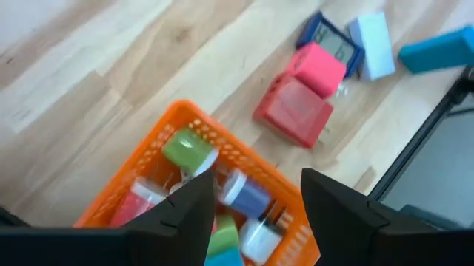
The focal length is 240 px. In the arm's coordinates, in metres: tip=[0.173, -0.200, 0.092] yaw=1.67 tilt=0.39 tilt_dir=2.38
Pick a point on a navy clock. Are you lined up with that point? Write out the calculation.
Navy clock: at (320, 32)
Where the gripper would land: (225, 153)
Error right in the picture ≈ 0.096 m
Error up in the picture ≈ 0.101 m
Picture right, in the arm's axes = (cos(yaw), sin(yaw)) = (cos(1.67), sin(1.67)) = (-0.099, 0.995)
Picture up, in the arm's axes = (-sin(yaw), cos(yaw)) = (-0.995, -0.099)
Move = error right × picture right + error up × picture up = 0.096 × (-0.099, 0.995) + 0.101 × (-0.995, -0.099) = (-0.110, 0.086) m
New position = tip + move = (0.173, -0.200) + (-0.110, 0.086) = (0.063, -0.114) m
Distance to move = √((-0.110)² + 0.086²) = 0.140 m
Lined up (within 0.02 m)? 0.140 ≥ 0.02, so no
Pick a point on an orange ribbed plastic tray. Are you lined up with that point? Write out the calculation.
Orange ribbed plastic tray: at (297, 252)
Where the gripper would land: (225, 153)
Error right in the picture ≈ 0.057 m
Error up in the picture ≈ -0.083 m
Picture right, in the arm's axes = (cos(yaw), sin(yaw)) = (cos(1.67), sin(1.67)) = (-0.099, 0.995)
Picture up, in the arm's axes = (-sin(yaw), cos(yaw)) = (-0.995, -0.099)
Move = error right × picture right + error up × picture up = 0.057 × (-0.099, 0.995) + (-0.083) × (-0.995, -0.099) = (0.077, 0.065) m
New position = tip + move = (0.173, -0.200) + (0.077, 0.065) = (0.250, -0.135) m
Distance to move = √(0.077² + 0.065²) = 0.101 m
Lined up (within 0.02 m)? 0.101 ≥ 0.02, so no
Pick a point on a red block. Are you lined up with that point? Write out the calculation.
Red block: at (292, 109)
Where the gripper would land: (225, 153)
Error right in the picture ≈ 0.059 m
Error up in the picture ≈ 0.031 m
Picture right, in the arm's axes = (cos(yaw), sin(yaw)) = (cos(1.67), sin(1.67)) = (-0.099, 0.995)
Picture up, in the arm's axes = (-sin(yaw), cos(yaw)) = (-0.995, -0.099)
Move = error right × picture right + error up × picture up = 0.059 × (-0.099, 0.995) + 0.031 × (-0.995, -0.099) = (-0.037, 0.056) m
New position = tip + move = (0.173, -0.200) + (-0.037, 0.056) = (0.136, -0.144) m
Distance to move = √((-0.037)² + 0.056²) = 0.067 m
Lined up (within 0.02 m)? 0.067 ≥ 0.02, so no
